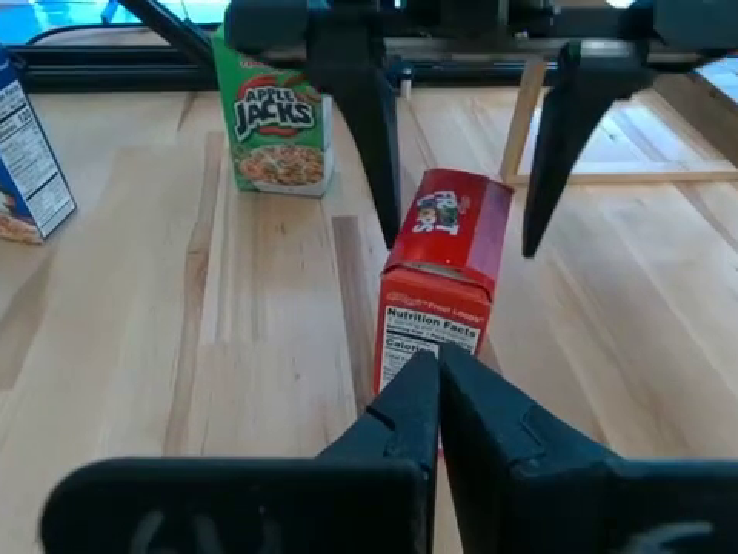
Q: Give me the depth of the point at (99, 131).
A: Estimated at 467 mm.
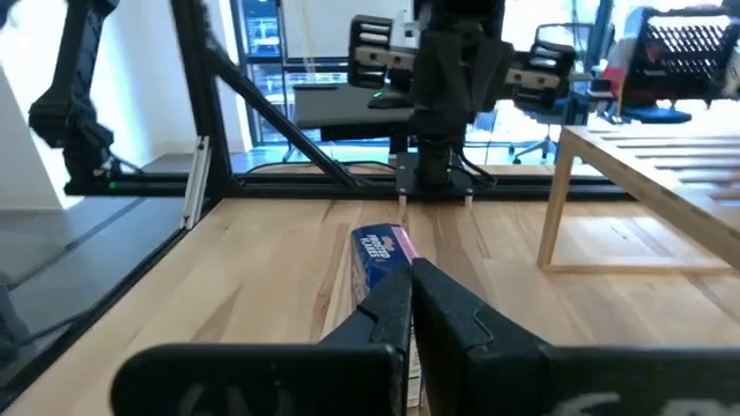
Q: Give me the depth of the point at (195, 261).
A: Estimated at 471 mm.
